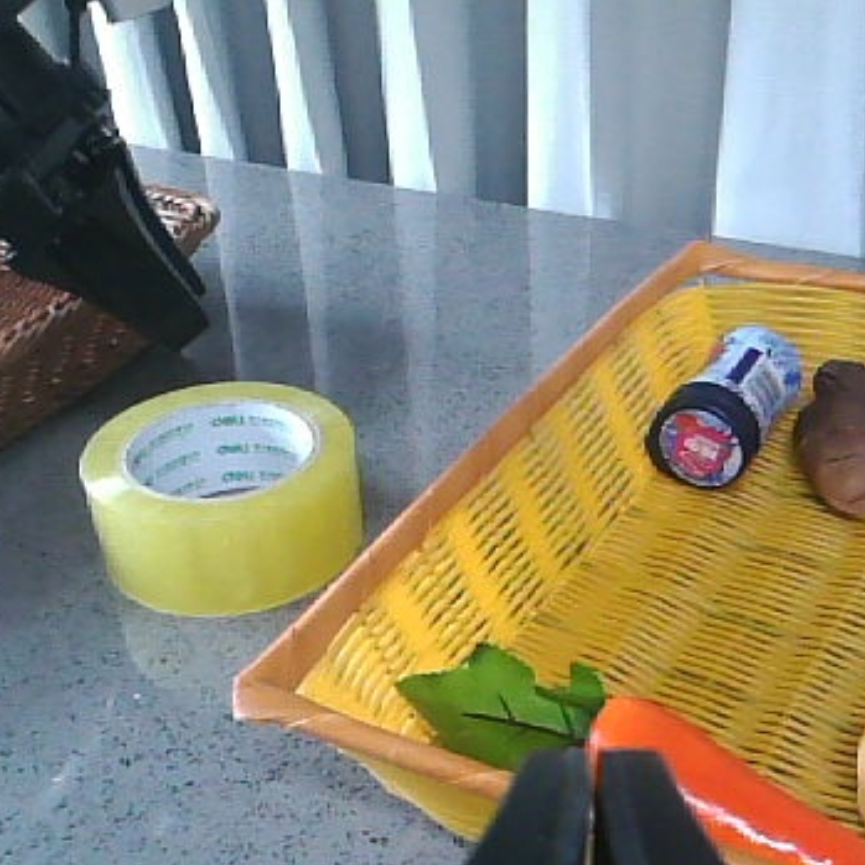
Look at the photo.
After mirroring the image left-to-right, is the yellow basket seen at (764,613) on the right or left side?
left
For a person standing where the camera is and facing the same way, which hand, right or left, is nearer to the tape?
left
